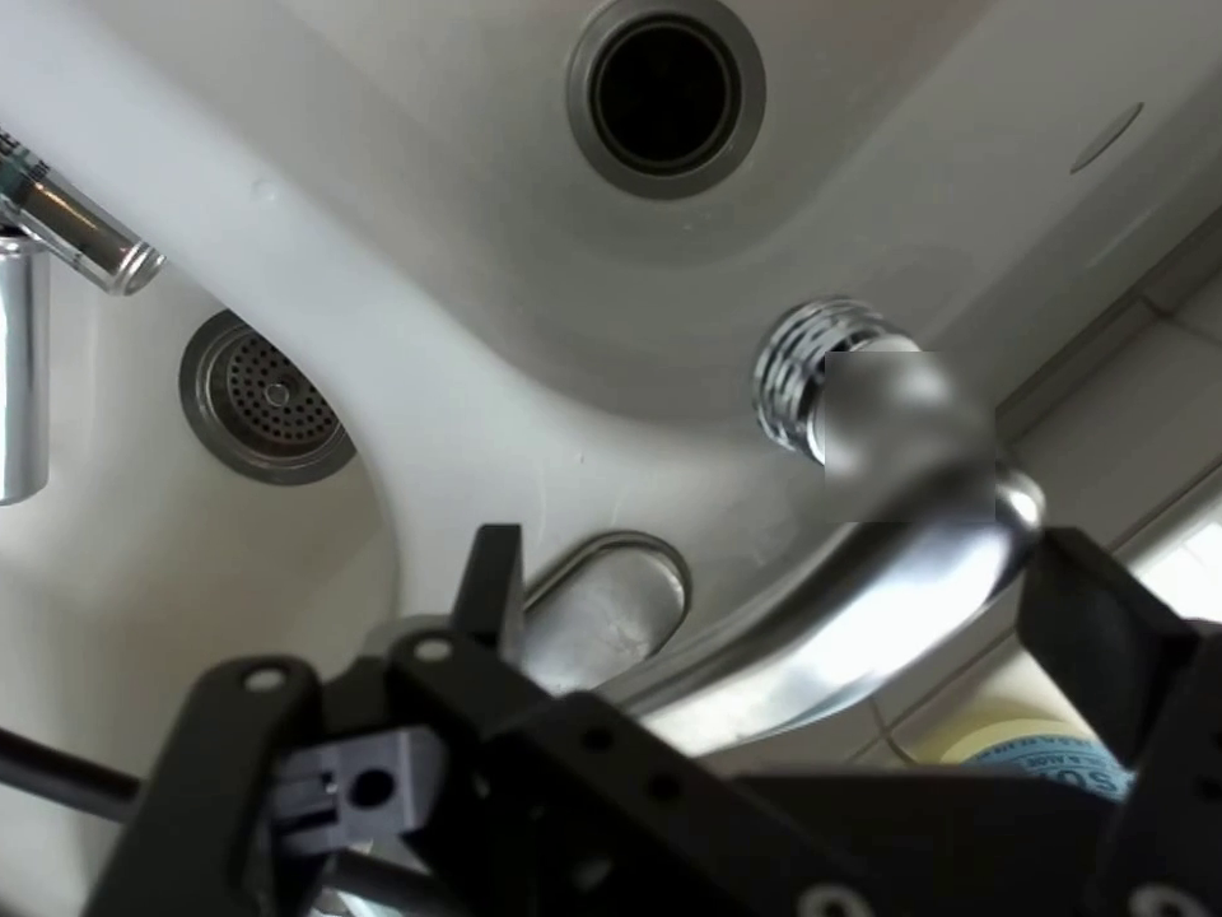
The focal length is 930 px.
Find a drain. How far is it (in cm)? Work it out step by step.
Pixel: (266, 424)
Edge pixels: (189, 344), (323, 478)
Size in the image = sqrt((323 - 189)**2 + (478 - 344)**2) = 190 px
Physical size ~ 11.1 cm
Depth = focal length * physical size / size in the image = 930 * 11.1 / 190 = 54.3 cm
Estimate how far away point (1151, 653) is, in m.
0.12
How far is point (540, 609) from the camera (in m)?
0.37
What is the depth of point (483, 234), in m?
0.53
